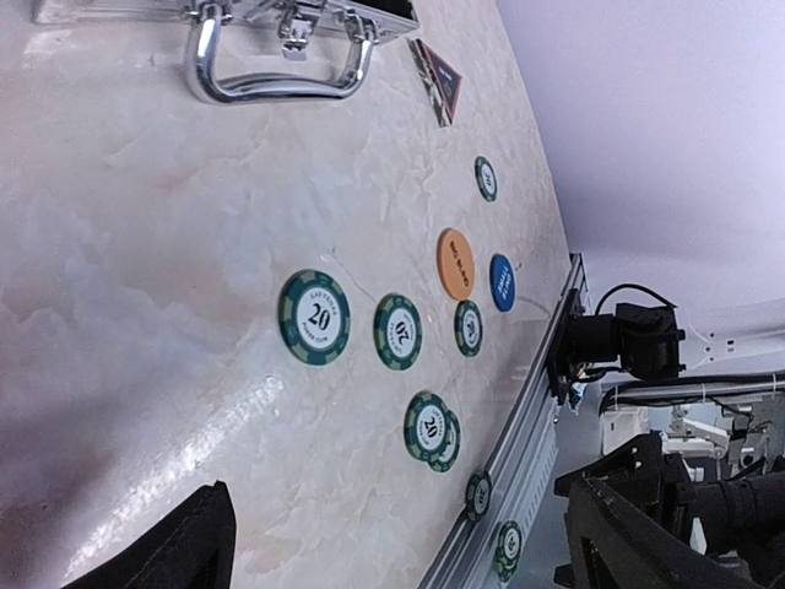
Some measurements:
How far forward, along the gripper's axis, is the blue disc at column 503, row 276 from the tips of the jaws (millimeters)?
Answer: approx. 269 millimeters
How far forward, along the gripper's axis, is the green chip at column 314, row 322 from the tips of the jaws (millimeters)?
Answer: approx. 94 millimeters
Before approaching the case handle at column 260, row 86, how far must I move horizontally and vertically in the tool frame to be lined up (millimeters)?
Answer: left by 54 millimeters; up by 94 millimeters
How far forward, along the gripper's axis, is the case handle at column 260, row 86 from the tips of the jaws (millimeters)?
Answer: approx. 113 millimeters
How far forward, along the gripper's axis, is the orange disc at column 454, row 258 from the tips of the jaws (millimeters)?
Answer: approx. 207 millimeters
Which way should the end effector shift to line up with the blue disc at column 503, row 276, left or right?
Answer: right
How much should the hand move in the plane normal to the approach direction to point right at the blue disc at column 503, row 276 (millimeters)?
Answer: right by 93 millimeters; down by 58 millimeters
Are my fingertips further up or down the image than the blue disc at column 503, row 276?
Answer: down
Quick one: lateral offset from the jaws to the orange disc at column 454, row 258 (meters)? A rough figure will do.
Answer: right by 0.04 meters
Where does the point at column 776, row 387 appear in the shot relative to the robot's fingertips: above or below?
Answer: above
